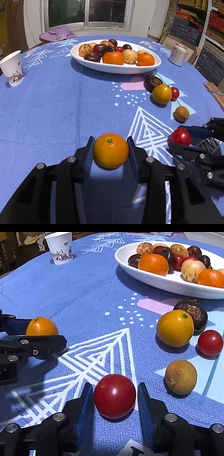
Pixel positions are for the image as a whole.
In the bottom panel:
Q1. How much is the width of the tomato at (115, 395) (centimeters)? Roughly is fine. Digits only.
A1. 3

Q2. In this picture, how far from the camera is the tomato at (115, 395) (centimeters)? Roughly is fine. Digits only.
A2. 10

